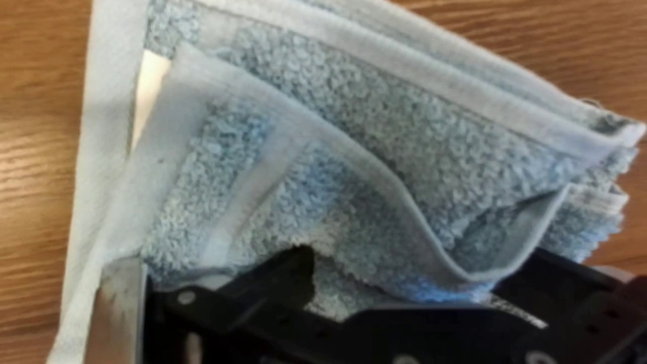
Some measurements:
How far back from the lens is the towel at pixel <364, 96>?
a) 40 mm
b) 68 mm
c) 114 mm

c

Tell me if the point at <487, 116> is nearer to the camera than 70 mm.
a) Yes
b) No

b

the depth at the point at <240, 76>?
a) 109 mm
b) 58 mm

a

